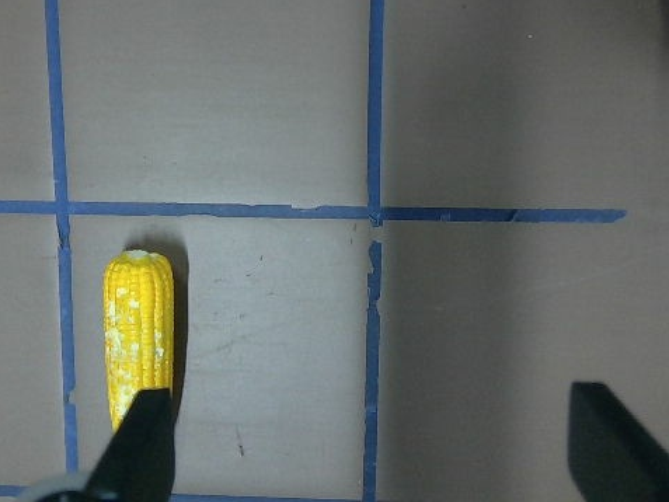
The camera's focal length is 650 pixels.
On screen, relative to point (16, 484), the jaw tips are higher.
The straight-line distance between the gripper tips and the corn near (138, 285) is 33 centimeters.
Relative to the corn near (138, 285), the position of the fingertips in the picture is lower.
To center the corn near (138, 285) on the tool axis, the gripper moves 14 centimeters to the left and 6 centimeters down.
